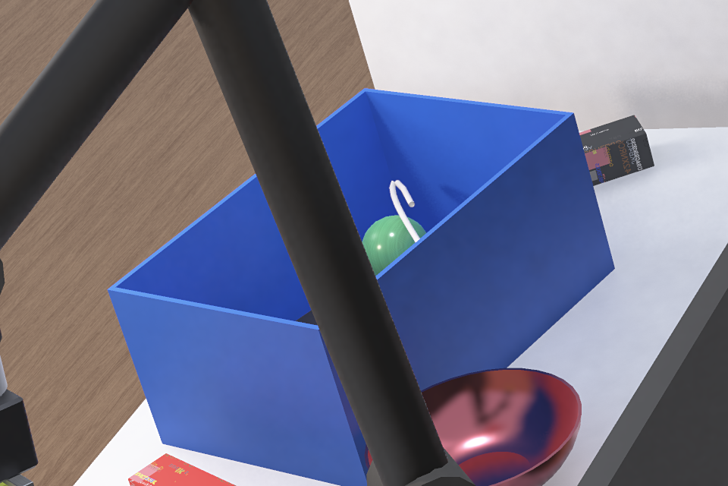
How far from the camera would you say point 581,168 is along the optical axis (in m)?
2.795

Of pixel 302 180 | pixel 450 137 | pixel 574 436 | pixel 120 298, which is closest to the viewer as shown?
pixel 302 180

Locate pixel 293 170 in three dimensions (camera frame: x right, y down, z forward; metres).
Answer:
(-0.052, -0.054, 2.245)

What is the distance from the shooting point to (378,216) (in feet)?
9.770

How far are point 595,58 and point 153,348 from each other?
0.677 meters

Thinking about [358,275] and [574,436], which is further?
[574,436]

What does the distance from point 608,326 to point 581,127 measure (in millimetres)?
489

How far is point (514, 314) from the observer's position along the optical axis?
2.746 m

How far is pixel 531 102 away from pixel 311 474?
0.694 m

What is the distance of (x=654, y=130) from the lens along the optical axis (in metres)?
3.082

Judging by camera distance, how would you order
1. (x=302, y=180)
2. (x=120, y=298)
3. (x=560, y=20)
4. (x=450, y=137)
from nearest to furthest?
(x=302, y=180)
(x=120, y=298)
(x=450, y=137)
(x=560, y=20)

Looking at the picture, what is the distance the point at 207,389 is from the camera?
106.31 inches

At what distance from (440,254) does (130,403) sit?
6.823 feet

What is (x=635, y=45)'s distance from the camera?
312.2cm

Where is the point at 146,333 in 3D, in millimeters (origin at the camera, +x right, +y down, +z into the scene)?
(-197, 82, 2715)

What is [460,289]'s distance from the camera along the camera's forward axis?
268.4 centimetres

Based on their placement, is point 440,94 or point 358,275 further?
point 440,94

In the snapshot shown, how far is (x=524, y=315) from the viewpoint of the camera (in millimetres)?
2758

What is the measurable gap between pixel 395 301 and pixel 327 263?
1.120 feet

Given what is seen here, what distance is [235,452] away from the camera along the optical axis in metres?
2.726

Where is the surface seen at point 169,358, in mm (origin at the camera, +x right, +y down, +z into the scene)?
(-176, 104, 2713)

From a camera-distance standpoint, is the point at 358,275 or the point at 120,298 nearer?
the point at 358,275

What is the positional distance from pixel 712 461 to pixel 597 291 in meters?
0.869
